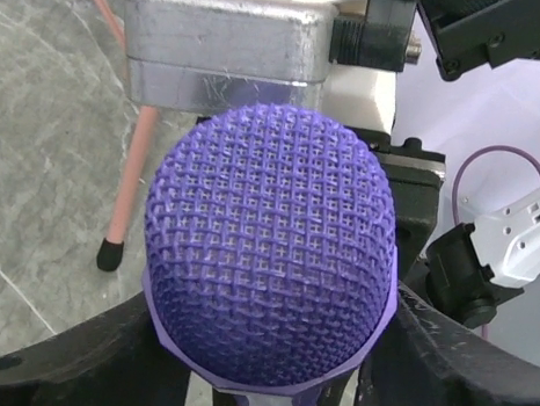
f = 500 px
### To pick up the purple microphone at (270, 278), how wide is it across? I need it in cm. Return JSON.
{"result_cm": 4.9}

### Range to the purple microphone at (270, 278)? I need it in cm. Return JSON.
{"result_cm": 7.9}

